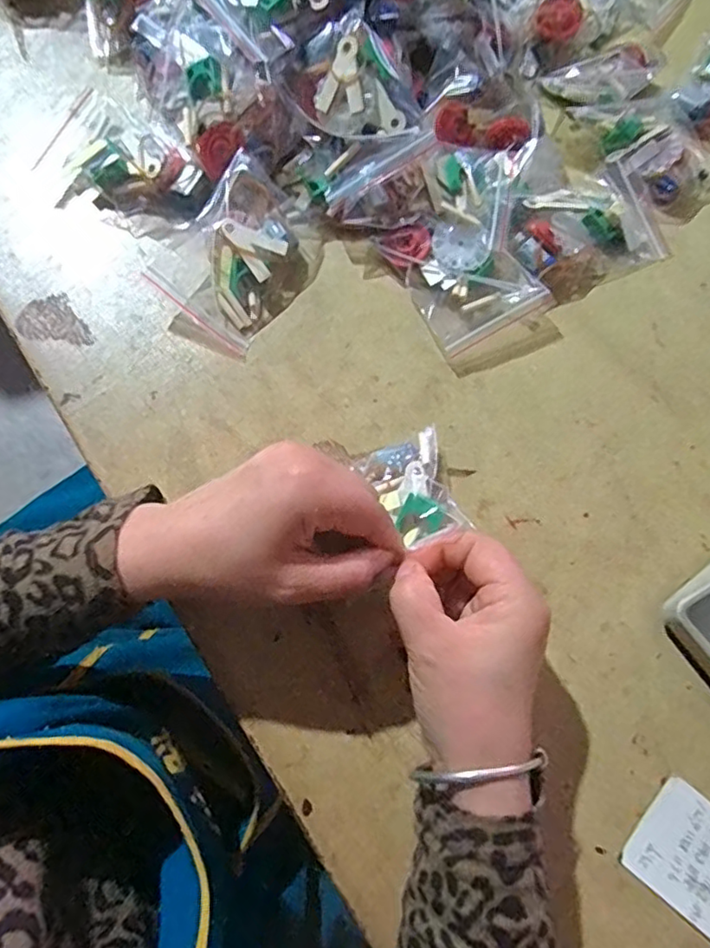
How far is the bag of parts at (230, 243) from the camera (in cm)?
41.2
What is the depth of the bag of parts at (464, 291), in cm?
41.8
